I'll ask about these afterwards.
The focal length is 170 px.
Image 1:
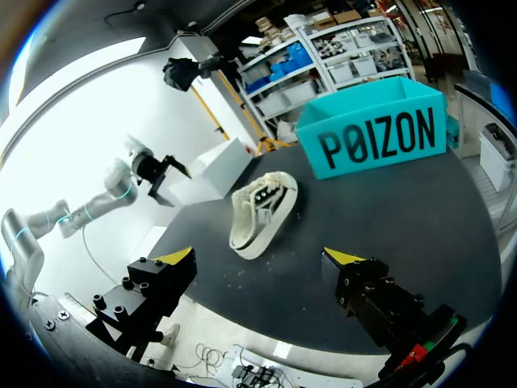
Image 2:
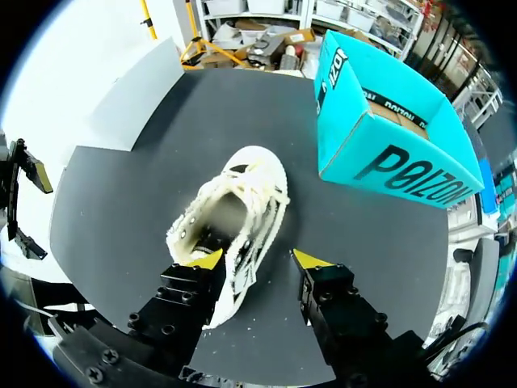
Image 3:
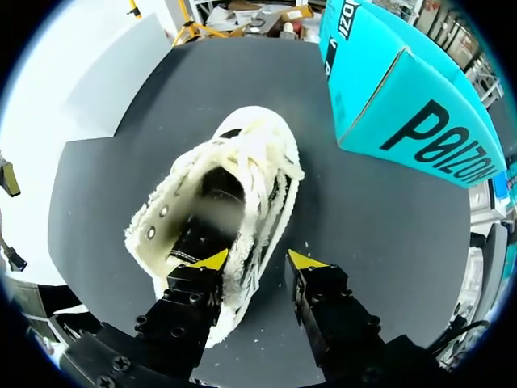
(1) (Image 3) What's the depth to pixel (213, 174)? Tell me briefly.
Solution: About 11.8 cm from the camera.
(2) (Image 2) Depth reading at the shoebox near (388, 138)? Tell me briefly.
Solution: 13.7 cm.
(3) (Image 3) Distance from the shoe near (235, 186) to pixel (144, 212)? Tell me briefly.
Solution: I'd say 6.4 cm.
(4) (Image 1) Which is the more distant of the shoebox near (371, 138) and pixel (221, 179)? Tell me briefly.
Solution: Pixel (221, 179), by depth.
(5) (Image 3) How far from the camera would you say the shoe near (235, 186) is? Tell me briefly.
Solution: Somewhere near 11.7 cm.
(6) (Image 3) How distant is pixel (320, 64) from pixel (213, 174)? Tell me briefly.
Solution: My estimate is 29.3 cm.
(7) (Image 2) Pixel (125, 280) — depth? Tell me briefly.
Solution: The depth is 20.6 cm.
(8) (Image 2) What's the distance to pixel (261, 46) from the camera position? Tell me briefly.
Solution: Pixel (261, 46) sits about 114.3 cm away.
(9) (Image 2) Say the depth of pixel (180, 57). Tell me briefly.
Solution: I'd estimate 138.2 cm.
